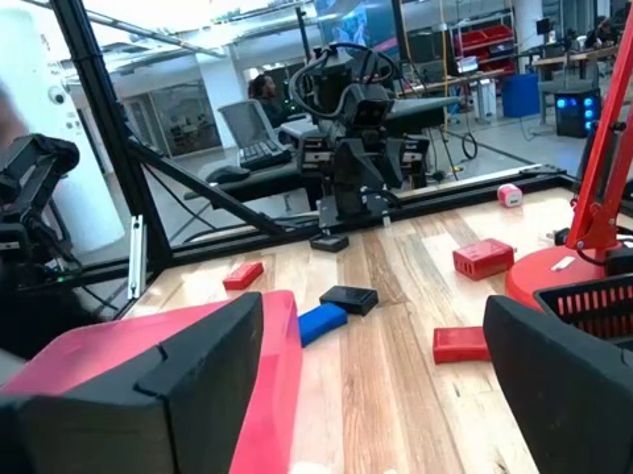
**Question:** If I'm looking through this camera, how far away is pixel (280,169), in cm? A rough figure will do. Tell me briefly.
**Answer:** Looking through the camera, pixel (280,169) is about 116 centimeters away.

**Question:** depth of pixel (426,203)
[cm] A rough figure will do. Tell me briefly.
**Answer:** The camera sees pixel (426,203) at a depth of 76 centimeters.

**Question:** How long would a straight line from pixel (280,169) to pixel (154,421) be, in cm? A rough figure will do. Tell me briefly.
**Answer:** In the real scene, pixel (280,169) and pixel (154,421) are separated by 113 centimeters, point to point.

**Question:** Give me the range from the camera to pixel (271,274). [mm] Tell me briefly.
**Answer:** In this image, the depth of pixel (271,274) is roughly 657 millimeters.

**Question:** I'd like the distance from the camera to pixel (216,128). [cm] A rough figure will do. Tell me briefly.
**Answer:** In camera coordinates, pixel (216,128) has a depth of 546 centimeters.

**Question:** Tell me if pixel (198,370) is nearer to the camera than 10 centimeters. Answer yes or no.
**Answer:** yes

